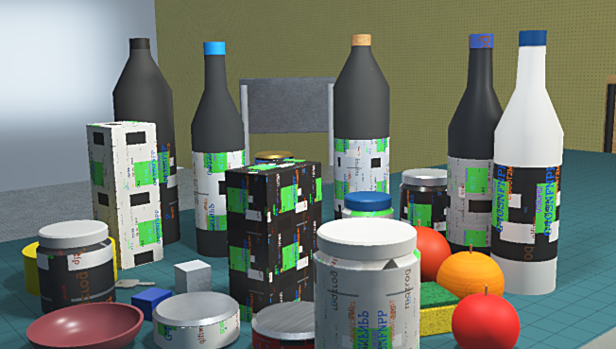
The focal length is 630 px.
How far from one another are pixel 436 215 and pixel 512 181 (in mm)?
172

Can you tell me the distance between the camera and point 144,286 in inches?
30.91

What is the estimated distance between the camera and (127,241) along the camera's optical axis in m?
0.85

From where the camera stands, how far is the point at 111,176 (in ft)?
2.74

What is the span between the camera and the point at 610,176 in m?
1.47

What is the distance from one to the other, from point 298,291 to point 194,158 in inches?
11.67

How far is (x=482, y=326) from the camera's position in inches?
21.84

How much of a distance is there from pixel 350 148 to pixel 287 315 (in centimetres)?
40.9

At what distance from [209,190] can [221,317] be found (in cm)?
31.1

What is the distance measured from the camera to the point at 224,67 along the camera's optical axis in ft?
2.91

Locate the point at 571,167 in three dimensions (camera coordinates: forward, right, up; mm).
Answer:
(1594, 664, 17)

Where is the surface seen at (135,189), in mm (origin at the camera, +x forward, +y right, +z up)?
(852, -232, -20)

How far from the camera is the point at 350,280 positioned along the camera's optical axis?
469 mm

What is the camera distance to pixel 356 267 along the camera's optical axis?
46.7cm

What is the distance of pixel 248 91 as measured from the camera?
276.1 cm

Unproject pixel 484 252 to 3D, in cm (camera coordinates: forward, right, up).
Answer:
(79.1, 22.1, -9.7)
